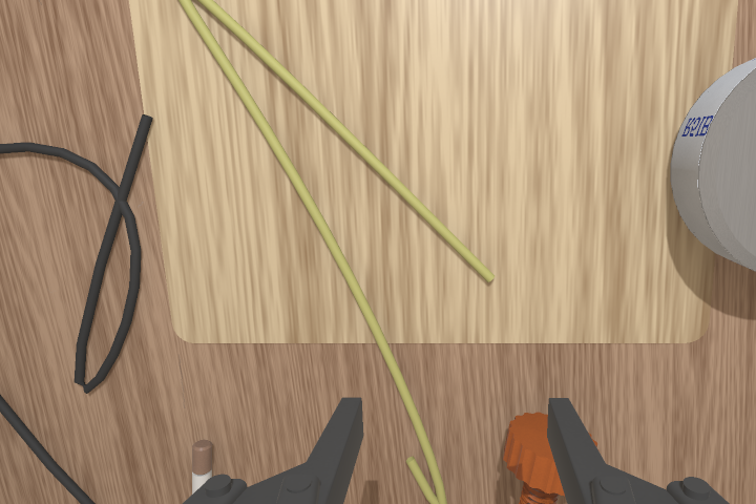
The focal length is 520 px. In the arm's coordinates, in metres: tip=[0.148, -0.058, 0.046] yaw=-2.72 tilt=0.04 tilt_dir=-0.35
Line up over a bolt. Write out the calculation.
Bolt: pixel (532, 459)
Going straight down, the gripper lands at: (460, 301)
Gap right in the picture ≈ 0.030 m
Gap up in the picture ≈ -0.055 m
Picture right, in the arm's axes = (cos(yaw), sin(yaw)) = (cos(-2.72), sin(-2.72)) = (-0.912, -0.409)
Picture up, in the arm's axes = (-sin(yaw), cos(yaw)) = (0.409, -0.912)
Move = gap right × picture right + gap up × picture up = 0.030 × (-0.912, -0.409) + (-0.055) × (0.409, -0.912) = (-0.050, 0.038) m
Target = tip + move = (0.148, -0.058) + (-0.050, 0.038) = (0.098, -0.020) m
Length of the move = √((-0.050)² + 0.038²) = 0.063 m
Lined up before the move (within 0.02 m)? 0.063 ≥ 0.02, so no
